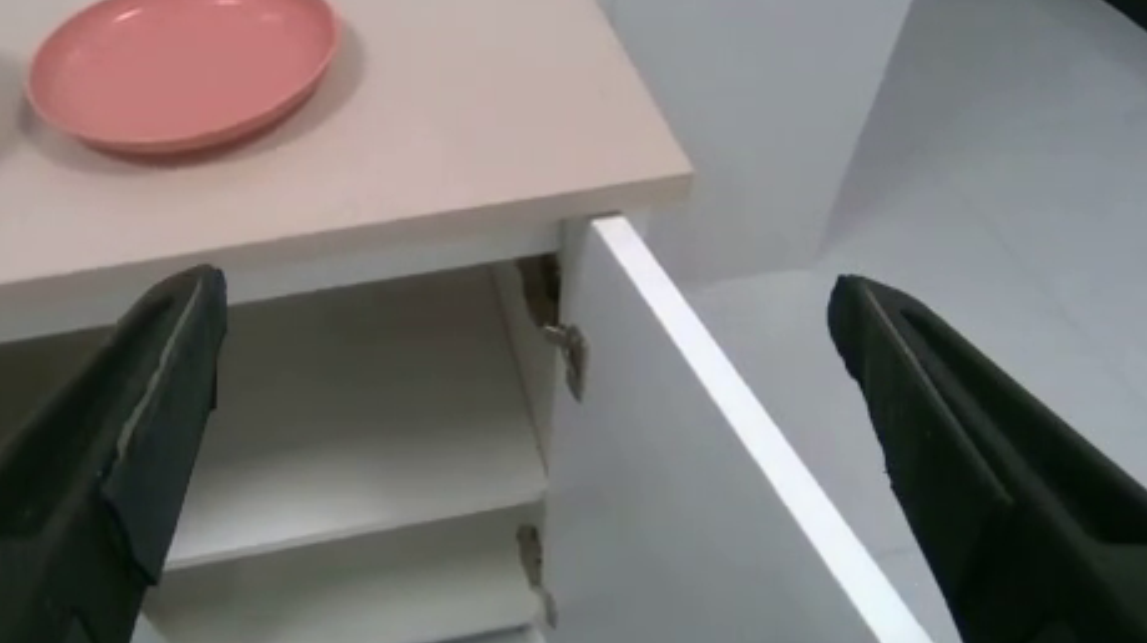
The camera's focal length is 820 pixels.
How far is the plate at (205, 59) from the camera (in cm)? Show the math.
Actual size ≈ 17.2 cm
Endpoints: (29, 89), (337, 38)
Apparent size = sqrt((337 - 29)^2 + (89 - 38)^2) = 312 px
Distance from the camera = focal length * actual size / apparent size = 820 * 17.2 / 312 = 45.2 cm
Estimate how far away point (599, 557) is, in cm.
64.4
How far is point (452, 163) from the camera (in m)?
0.436
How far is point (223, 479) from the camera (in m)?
0.746
